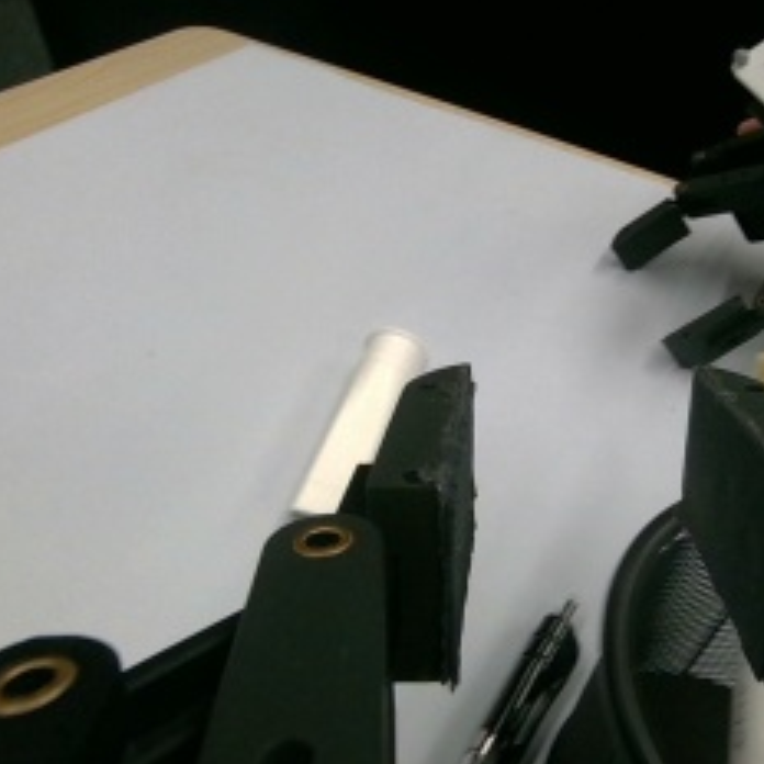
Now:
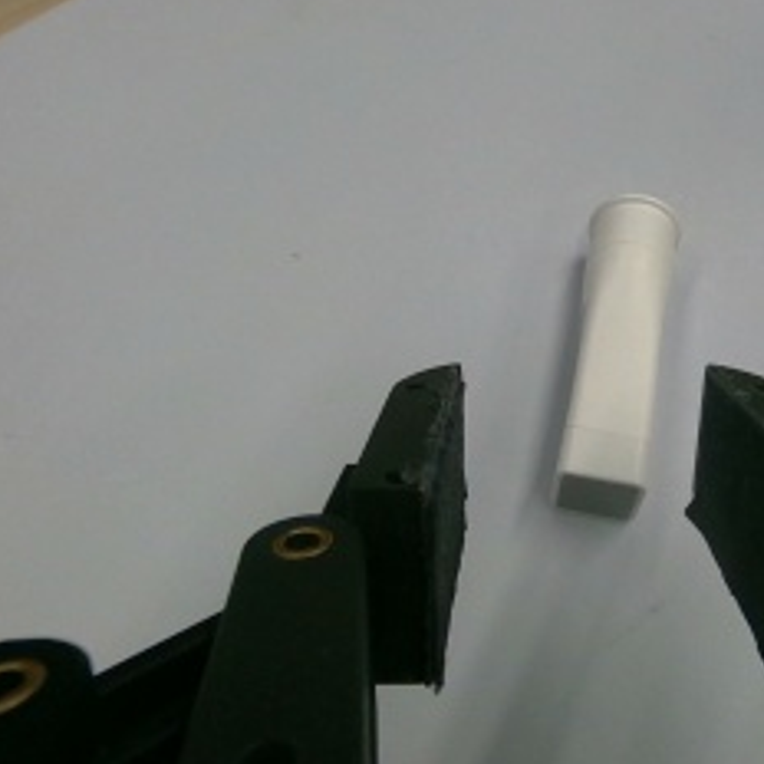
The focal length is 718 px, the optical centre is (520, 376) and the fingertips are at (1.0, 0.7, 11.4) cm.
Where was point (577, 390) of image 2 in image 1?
[319, 457]
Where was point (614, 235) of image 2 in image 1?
[369, 356]
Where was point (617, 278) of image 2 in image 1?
[363, 385]
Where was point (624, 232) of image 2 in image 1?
[378, 353]
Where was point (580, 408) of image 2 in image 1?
[317, 469]
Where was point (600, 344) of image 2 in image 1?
[341, 428]
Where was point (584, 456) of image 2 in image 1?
[311, 499]
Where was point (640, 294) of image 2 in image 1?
[379, 397]
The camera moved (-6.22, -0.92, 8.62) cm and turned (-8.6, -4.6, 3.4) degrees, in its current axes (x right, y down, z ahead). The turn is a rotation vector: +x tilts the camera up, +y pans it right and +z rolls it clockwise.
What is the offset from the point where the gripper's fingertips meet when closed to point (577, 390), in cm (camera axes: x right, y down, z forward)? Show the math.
Match in image 1: (319, 457)
Lens distortion: small
With the camera's turn undone = (319, 457) rotated by (8.6, 4.6, -3.4) degrees = (383, 358)
Shift in x = 383 - 577 = -194 px
Pixels from centre = 383 - 520 = -137 px
Depth = (focal length * move right - pixels from centre * move ahead) / shift = (718 * (-6.22) - (-137) * 8.62) / (-194) = (-4465.96 - (-1180.94)) / (-194) = -3285.02 / (-194) = 16.9 cm
Right of the camera = (x - centre x) * depth / focal length = (577 - 520) * 16.9 / 718 = 1.3 cm
Down from the camera = (y - centre y) * depth / focal length = (390 - 376) * 16.9 / 718 = 0.3 cm
From the fingertips = (right, down, depth) - fingertips = (1.3, 0.3, 16.9) - (1.0, 0.7, 11.4) = (0.3, -0.4, 5.5) cm
Between the fingers? no
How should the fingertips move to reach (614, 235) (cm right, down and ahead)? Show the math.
Match in image 1: (369, 356)
Lens distortion: small
With the camera's turn undone = (369, 356) rotated by (8.6, 4.6, -3.4) degrees = (423, 255)
Shift in x = 423 - 614 = -191 px
Pixels from centre = 423 - 520 = -97 px
Depth = (focal length * move right - pixels from centre * move ahead) / shift = (718 * (-6.22) - (-97) * 8.62) / (-191) = (-4465.96 - (-836.14)) / (-191) = -3629.82 / (-191) = 19.0 cm
Right of the camera = (x - centre x) * depth / focal length = (614 - 520) * 19.0 / 718 = 2.5 cm
Down from the camera = (y - centre y) * depth / focal length = (235 - 376) * 19.0 / 718 = -3.7 cm
From the fingertips = (right, down, depth) - fingertips = (2.5, -3.7, 19.0) - (1.0, 0.7, 11.4) = (1.5, -4.4, 7.6) cm
Between the fingers? no
